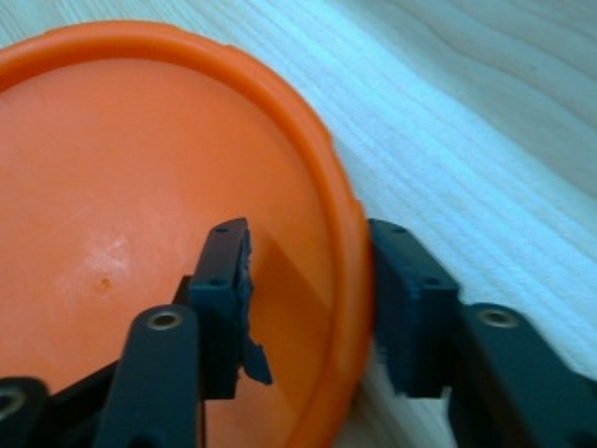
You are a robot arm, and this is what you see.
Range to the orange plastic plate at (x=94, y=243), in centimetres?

10.4 centimetres

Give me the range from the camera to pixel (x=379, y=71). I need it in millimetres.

136 millimetres

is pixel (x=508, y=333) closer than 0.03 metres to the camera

no

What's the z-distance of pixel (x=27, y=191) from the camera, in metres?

0.114 metres

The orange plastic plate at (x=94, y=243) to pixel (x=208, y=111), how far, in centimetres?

4.9 centimetres

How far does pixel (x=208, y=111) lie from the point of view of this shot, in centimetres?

11.7 centimetres

